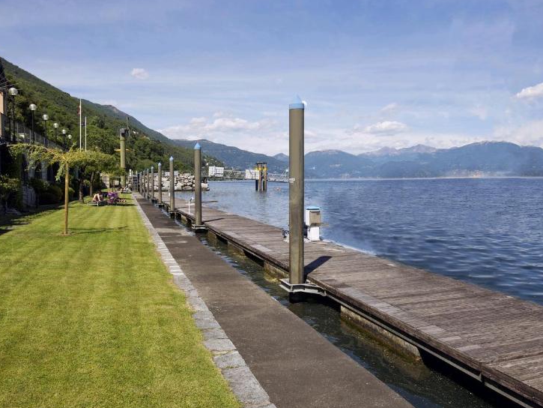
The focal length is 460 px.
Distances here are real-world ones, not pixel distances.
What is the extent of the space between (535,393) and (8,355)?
5505mm

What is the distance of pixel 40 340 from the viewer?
5.68 meters

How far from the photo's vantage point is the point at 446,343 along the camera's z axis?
5757 mm

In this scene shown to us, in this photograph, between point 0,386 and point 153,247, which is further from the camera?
point 153,247

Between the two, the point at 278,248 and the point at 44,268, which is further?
the point at 278,248

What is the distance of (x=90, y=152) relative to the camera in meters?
19.8

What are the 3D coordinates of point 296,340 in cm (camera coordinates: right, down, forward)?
(34, 179, 615)

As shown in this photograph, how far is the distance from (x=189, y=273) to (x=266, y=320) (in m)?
3.93

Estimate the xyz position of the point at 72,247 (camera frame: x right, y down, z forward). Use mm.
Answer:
(-5572, 1223, 12918)

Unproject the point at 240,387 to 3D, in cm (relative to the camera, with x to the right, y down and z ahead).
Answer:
(-30, 181, 462)

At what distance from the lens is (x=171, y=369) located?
4.93m

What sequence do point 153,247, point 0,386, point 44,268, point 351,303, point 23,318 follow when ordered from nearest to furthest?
point 0,386 < point 23,318 < point 351,303 < point 44,268 < point 153,247

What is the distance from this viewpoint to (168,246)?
14.5 m

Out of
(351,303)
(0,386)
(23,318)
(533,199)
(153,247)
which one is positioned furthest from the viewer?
(533,199)

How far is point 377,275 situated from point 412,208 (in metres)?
43.9

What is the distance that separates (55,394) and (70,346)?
123 cm

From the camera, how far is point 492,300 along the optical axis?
776cm

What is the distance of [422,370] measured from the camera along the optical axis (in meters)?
6.49

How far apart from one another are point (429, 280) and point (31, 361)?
7.20 meters

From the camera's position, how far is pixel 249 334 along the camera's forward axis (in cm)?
635

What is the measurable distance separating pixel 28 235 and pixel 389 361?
12.5 metres

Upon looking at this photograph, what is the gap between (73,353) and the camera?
5.29 metres
